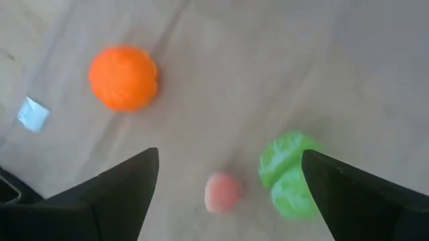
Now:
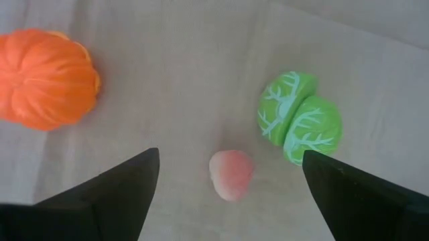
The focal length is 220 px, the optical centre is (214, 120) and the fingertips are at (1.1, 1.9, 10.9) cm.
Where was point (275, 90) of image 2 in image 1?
[278, 142]
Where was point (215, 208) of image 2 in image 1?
[203, 215]
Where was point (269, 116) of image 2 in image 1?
[264, 161]
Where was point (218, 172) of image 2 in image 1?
[209, 186]
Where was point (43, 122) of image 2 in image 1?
[114, 106]
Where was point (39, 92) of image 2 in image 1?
[118, 87]
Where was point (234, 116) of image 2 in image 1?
[245, 149]
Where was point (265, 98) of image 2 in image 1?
[268, 146]
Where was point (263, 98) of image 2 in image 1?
[268, 145]
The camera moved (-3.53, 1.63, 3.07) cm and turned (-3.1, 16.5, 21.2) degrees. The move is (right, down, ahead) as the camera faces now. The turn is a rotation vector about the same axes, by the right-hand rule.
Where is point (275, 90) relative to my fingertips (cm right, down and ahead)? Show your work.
Match in image 1: (278, 142)
Lens distortion: small
Corrected for the turn = (278, 142) rotated by (3.1, -16.5, -21.2) degrees = (216, 117)
Disparity in x = 216 - 275 = -59 px
Pixels from centre = 216 - 214 = 2 px
Depth = (focal length * move right - pixels from centre * move ahead) / disparity = (220 * (-3.53) - 2 * 3.07) / (-59) = (-776.6 - 6.14) / (-59) = -782.74 / (-59) = 13.3 cm
Right of the camera = (x - centre x) * depth / focal length = (275 - 214) * 13.3 / 220 = 3.7 cm
Down from the camera = (y - centre y) * depth / focal length = (90 - 120) * 13.3 / 220 = -1.8 cm
From the fingertips = (right, down, depth) - fingertips = (3.7, -1.8, 13.3) - (1.1, 1.9, 10.9) = (2.6, -3.7, 2.4) cm
If I closed now, would that point be between the fingertips? no
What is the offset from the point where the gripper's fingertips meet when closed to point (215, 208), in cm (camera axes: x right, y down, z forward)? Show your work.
Match in image 1: (203, 215)
Lens distortion: small
Corrected for the turn = (203, 215) rotated by (3.1, -16.5, -21.2) degrees = (174, 213)
Disparity in x = 174 - 215 = -41 px
Pixels from centre = 174 - 214 = -40 px
Depth = (focal length * move right - pixels from centre * move ahead) / disparity = (220 * (-3.53) - (-40) * 3.07) / (-41) = (-776.6 - (-122.8)) / (-41) = -653.8 / (-41) = 15.9 cm
Right of the camera = (x - centre x) * depth / focal length = (215 - 214) * 15.9 / 220 = 0.1 cm
Down from the camera = (y - centre y) * depth / focal length = (208 - 120) * 15.9 / 220 = 6.4 cm
From the fingertips = (right, down, depth) - fingertips = (0.1, 6.4, 15.9) - (1.1, 1.9, 10.9) = (-1.0, 4.5, 5.0) cm
If I closed now, would that point be between the fingertips? no
